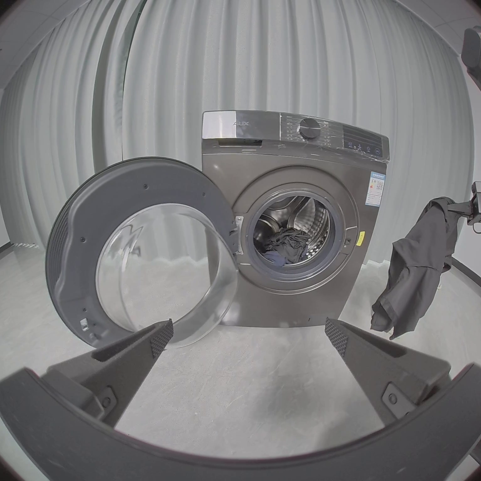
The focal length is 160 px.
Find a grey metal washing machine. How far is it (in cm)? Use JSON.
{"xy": [284, 171], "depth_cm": 44.3}
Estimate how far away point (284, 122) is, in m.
0.380
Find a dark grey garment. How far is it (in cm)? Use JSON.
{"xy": [290, 241], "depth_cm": 69.1}
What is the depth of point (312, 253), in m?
0.653
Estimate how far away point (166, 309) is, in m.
0.341
